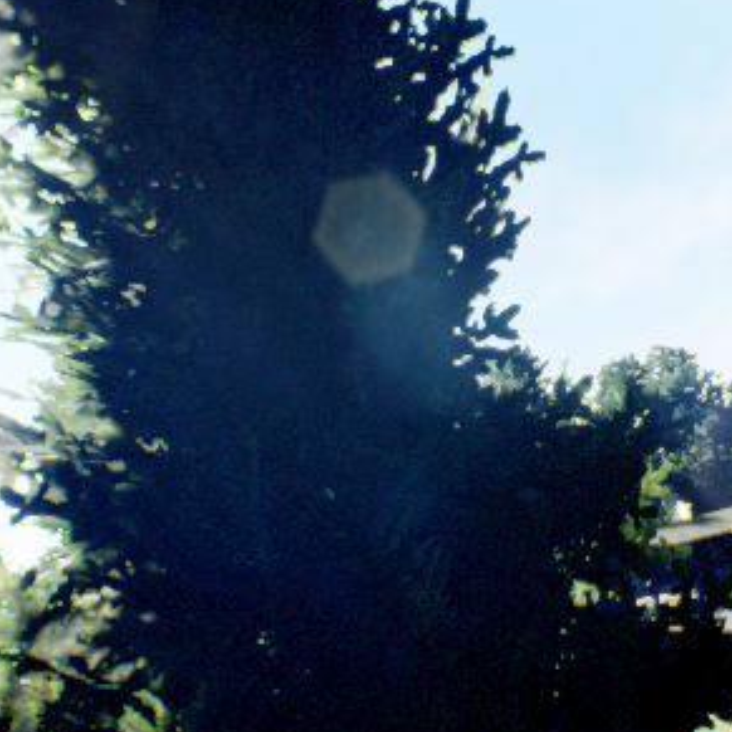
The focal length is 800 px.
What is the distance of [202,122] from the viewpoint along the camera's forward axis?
624 cm

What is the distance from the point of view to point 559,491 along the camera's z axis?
5899mm

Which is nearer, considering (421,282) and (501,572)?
(501,572)

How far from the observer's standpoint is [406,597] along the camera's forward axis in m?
5.07

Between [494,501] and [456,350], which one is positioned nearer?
[494,501]

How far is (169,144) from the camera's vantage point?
6.04 meters

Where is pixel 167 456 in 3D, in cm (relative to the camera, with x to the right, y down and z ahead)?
(-146, 69, 677)

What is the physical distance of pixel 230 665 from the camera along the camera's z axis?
5.53 metres

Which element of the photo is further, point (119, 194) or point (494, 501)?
point (119, 194)

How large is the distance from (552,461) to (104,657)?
3691 mm

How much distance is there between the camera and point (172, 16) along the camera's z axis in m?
7.23

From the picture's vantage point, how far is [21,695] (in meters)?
6.31

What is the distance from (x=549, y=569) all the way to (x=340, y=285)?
377cm

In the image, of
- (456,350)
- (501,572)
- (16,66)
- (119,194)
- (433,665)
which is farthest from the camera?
(16,66)

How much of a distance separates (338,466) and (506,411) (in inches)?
70.2

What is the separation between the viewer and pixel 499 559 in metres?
6.79

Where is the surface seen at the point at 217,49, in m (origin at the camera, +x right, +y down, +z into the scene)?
(-1.16, -2.62, 6.93)

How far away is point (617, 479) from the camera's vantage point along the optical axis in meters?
5.63

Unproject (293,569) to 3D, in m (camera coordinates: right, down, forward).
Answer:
(-0.52, 1.63, 6.83)

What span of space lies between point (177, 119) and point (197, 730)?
177 inches

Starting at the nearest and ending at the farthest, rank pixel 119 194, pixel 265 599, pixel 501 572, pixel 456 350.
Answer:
pixel 501 572 → pixel 265 599 → pixel 119 194 → pixel 456 350

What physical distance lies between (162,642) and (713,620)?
4209 millimetres

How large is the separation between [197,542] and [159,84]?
3.49 metres
